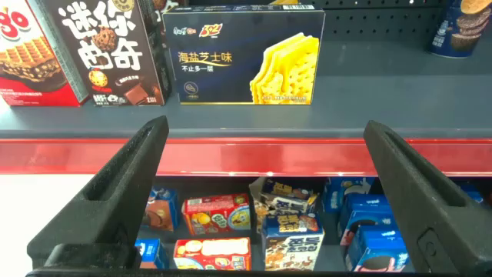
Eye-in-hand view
Between the can and the orange box located at (214,214), which is further from where the shot was taken? Answer in a sentence.
The orange box is further.

Give an estimate of the distance between the can located at (463,22) and the orange box located at (214,214). Report lengths in cm. Answer in a sentence.
That's roughly 55.4 cm.

How long is the orange box located at (214,214) please (cm)? Answer in a sentence.
My estimate is 14.7 cm.

